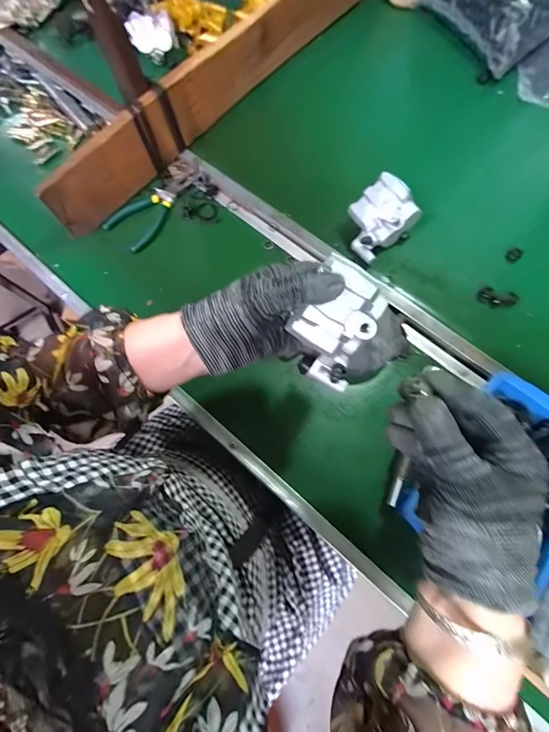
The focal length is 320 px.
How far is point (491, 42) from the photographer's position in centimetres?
53.7

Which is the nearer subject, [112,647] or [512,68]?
[112,647]

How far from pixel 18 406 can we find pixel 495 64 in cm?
82.9

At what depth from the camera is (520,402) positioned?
373 mm

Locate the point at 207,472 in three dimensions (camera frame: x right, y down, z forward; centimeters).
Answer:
(-8.8, 13.9, 42.3)

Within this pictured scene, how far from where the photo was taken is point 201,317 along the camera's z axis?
0.771 feet

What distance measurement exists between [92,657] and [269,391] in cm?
29.1

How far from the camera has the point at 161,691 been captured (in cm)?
17.0

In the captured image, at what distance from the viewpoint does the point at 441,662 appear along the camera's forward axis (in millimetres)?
192

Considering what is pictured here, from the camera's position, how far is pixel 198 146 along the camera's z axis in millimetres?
533

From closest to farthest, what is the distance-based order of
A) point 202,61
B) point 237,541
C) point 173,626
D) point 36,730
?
point 36,730, point 173,626, point 237,541, point 202,61

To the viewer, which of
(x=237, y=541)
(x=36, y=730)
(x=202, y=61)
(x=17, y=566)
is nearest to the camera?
(x=36, y=730)

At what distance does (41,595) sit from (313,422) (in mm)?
300

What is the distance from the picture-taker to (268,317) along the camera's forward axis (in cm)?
23.5

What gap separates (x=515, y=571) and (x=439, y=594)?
0.051 meters

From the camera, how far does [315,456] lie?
399mm

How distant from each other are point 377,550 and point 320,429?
148mm

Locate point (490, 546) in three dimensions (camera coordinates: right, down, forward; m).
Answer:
(0.118, 0.098, 0.177)

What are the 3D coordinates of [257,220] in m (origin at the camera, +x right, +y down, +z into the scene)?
(-0.026, -0.223, 0.496)

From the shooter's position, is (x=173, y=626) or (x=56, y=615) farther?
(x=173, y=626)

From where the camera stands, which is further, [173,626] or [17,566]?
[173,626]

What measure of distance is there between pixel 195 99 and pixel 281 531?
0.659 meters

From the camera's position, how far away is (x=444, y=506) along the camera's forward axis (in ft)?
0.634
